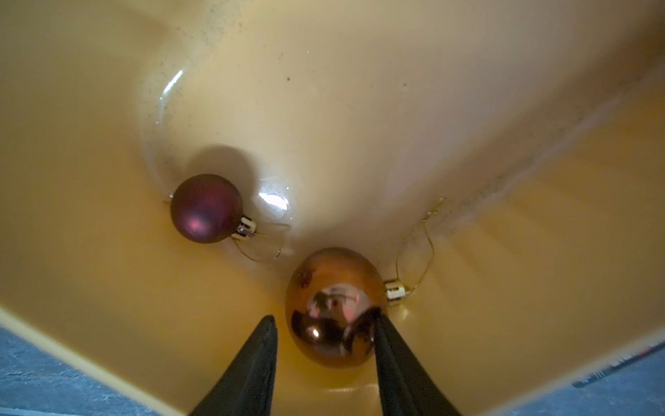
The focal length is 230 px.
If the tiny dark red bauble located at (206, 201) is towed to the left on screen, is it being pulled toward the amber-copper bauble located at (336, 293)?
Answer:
No.
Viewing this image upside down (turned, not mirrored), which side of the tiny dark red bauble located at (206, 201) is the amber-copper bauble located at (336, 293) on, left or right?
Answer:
Left.
